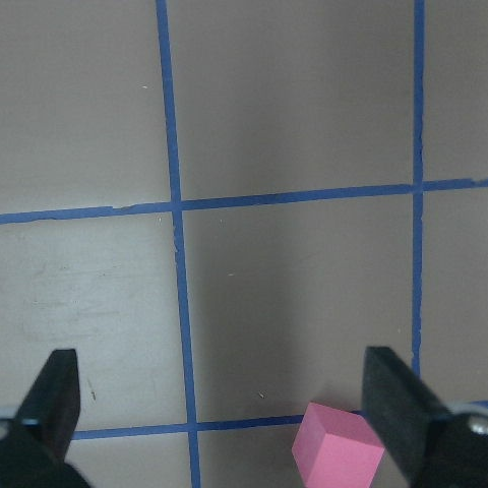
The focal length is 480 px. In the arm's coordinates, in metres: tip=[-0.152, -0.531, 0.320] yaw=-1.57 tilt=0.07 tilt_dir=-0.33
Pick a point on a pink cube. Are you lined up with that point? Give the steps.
Pink cube: at (337, 447)
Going straight down, the gripper lands at: (197, 237)
Offset right in the image ≈ 0.127 m
Offset up in the image ≈ -0.194 m
Image right, in the arm's axes = (cos(yaw), sin(yaw)) = (cos(-1.57), sin(-1.57)) = (0.001, -1.000)
Image up, in the arm's axes = (-sin(yaw), cos(yaw)) = (1.000, 0.001)
Move = offset right × image right + offset up × image up = 0.127 × (0.001, -1.000) + (-0.194) × (1.000, 0.001) = (-0.194, -0.127) m
Target = tip + move = (-0.152, -0.531) + (-0.194, -0.127) = (-0.346, -0.658) m
Distance to move = √((-0.194)² + (-0.127)²) = 0.232 m
Lined up (within 0.02 m)? 0.232 ≥ 0.02, so no
